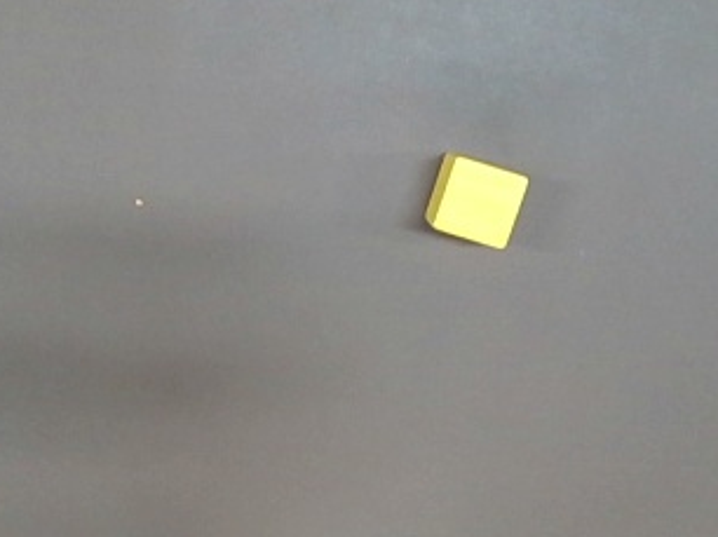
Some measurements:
width across the yellow block @ <479, 198>: 0.05 metres
